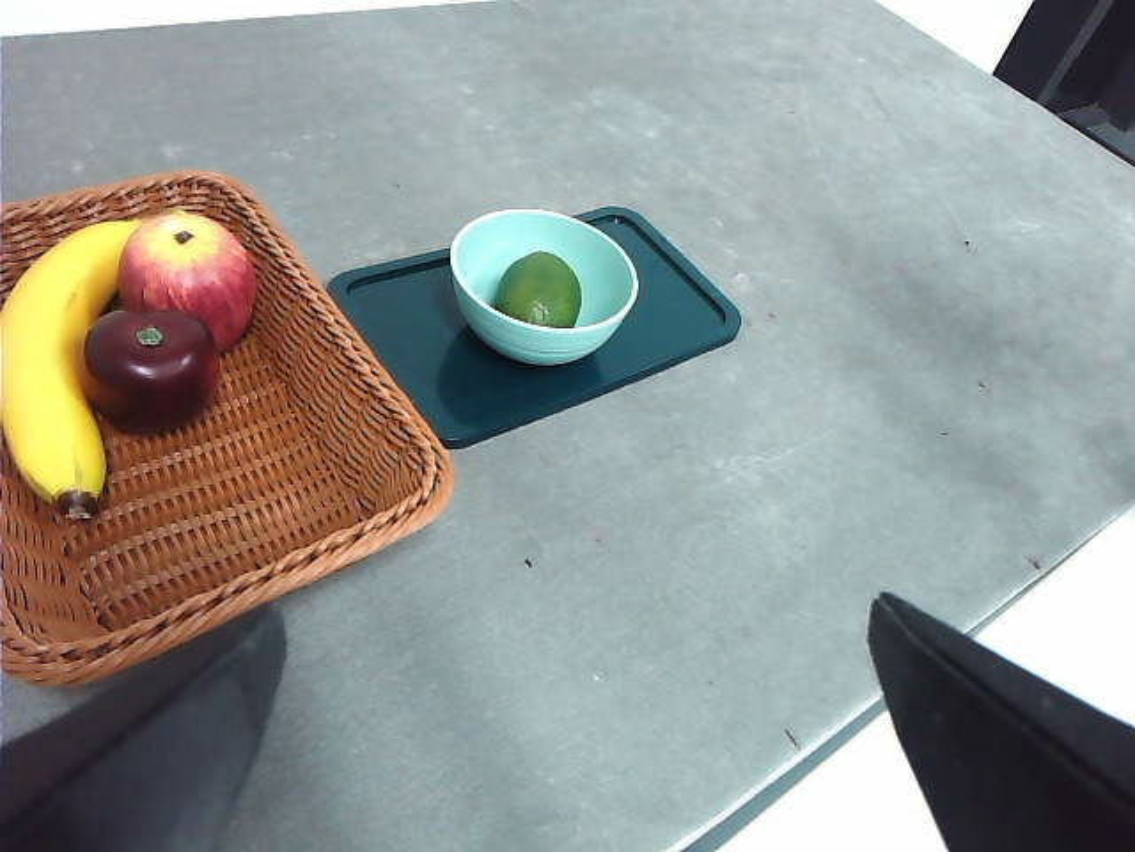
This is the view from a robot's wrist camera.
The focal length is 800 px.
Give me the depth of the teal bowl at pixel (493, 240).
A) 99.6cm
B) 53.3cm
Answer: B
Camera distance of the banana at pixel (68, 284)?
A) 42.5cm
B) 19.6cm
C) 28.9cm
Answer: A
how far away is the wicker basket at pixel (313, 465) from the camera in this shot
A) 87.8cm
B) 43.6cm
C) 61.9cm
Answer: B
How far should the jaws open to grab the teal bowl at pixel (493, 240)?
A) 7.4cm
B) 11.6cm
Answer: B
